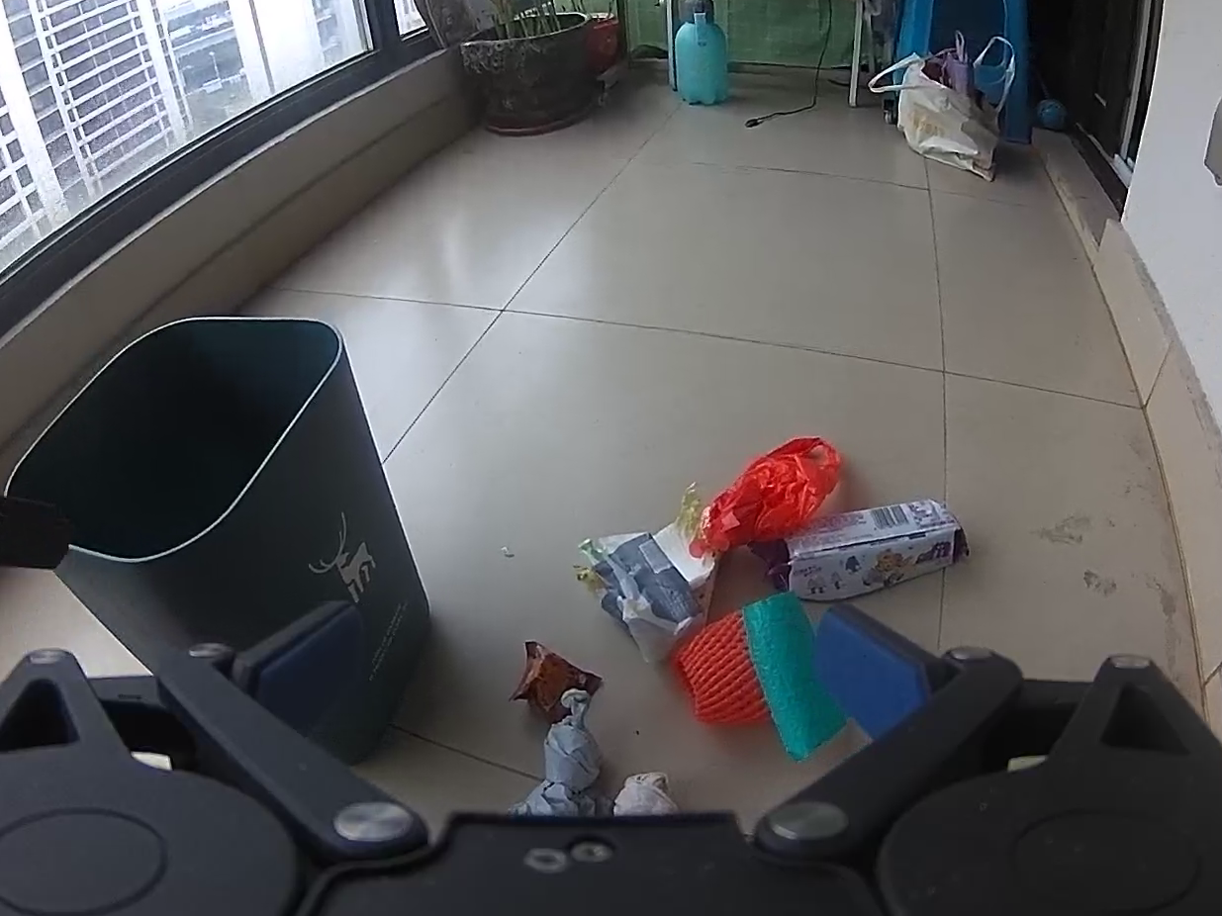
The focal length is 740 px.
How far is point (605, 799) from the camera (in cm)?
49.0
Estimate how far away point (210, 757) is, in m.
0.069
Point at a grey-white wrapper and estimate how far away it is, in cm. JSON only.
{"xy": [655, 579], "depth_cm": 58.5}
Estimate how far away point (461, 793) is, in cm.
50.0
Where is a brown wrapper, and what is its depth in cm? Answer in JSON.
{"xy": [550, 678], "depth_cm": 55.2}
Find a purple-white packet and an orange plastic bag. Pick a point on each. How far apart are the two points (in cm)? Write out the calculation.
Purple-white packet: at (877, 549), depth: about 59.7 cm
Orange plastic bag: at (773, 496), depth: about 63.5 cm
Offset across the image: about 9.6 cm
Depth offset = 63.5 - 59.7 = 3.8 cm
Straight-line distance = sqrt(offset across the image^2 + depth offset^2) = sqrt(9.6^2 + 3.8^2) = 10.3 cm
